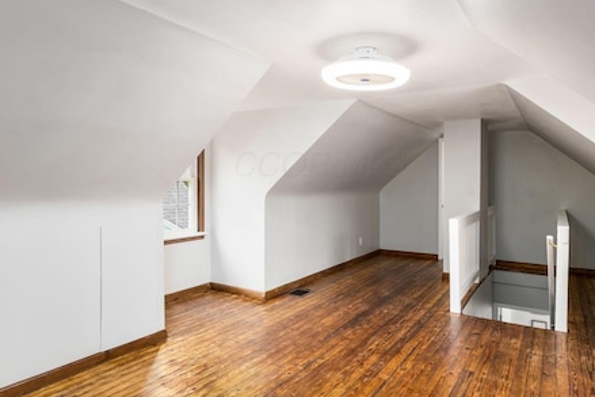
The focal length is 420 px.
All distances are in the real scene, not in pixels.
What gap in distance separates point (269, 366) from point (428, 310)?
1.98 meters

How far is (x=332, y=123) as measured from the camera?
14.5 ft

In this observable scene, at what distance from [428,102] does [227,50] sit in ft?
8.16

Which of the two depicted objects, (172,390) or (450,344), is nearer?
(172,390)

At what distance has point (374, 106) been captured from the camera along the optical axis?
4577mm

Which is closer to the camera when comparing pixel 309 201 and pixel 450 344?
pixel 450 344

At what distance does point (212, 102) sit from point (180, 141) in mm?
447

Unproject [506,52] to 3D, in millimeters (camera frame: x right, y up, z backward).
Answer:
(1371, 960, -2642)

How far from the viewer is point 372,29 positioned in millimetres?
2325

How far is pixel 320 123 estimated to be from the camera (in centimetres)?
445

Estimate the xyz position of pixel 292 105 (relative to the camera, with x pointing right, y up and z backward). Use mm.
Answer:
(-51, 1024, -4560)

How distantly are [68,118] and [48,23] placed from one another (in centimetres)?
68

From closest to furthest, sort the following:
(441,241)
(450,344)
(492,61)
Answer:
(492,61)
(450,344)
(441,241)

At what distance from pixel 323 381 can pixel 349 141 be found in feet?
9.39

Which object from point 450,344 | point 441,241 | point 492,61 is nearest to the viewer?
point 492,61

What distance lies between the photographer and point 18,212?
9.51 ft

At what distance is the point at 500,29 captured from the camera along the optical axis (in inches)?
79.7

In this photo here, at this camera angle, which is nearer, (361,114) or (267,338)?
(267,338)

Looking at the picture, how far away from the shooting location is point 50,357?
3.11m

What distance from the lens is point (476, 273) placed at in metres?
5.39

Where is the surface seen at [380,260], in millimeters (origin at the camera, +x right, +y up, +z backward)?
(1395, -1024, -7129)

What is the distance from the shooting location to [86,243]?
3.30m

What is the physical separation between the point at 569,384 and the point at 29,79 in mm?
3753
